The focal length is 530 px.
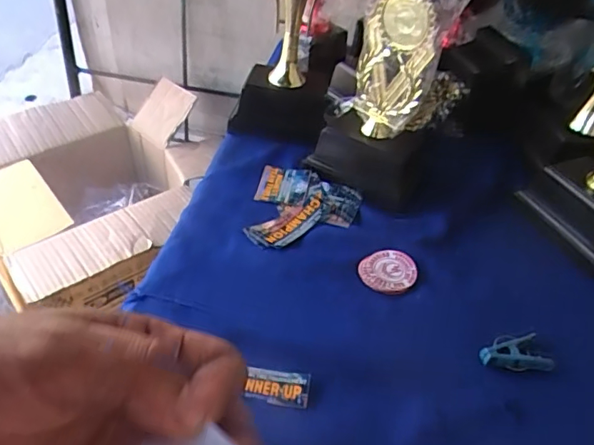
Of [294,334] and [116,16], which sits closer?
[294,334]

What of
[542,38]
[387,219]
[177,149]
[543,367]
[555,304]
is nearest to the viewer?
[543,367]

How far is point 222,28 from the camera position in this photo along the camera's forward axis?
0.901 metres

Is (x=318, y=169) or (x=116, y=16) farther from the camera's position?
(x=116, y=16)

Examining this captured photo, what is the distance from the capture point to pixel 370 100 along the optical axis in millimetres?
545

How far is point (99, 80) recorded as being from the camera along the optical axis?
98.9 centimetres

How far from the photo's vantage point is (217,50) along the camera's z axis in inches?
36.68

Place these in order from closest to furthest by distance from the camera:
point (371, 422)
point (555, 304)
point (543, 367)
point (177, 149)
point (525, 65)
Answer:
point (371, 422)
point (543, 367)
point (555, 304)
point (525, 65)
point (177, 149)

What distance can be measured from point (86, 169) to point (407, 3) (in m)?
0.666

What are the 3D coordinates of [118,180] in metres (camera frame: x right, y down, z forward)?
(-0.313, -0.073, 0.924)

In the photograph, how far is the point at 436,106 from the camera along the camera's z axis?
642mm

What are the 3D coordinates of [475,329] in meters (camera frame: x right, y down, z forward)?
(0.148, 0.089, 0.443)

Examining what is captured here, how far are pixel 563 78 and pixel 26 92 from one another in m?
2.448

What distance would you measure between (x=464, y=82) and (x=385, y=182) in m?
0.183

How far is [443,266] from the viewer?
19.47 inches

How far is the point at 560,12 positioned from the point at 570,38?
0.043 meters

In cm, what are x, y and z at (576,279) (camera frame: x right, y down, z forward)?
(25.4, 5.2, 48.7)

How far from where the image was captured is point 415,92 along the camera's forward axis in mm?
503

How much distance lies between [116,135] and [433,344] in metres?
0.696

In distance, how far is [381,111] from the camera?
539mm

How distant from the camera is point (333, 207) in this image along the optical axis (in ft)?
1.772

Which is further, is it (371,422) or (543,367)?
(543,367)

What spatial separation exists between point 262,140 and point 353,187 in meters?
0.134
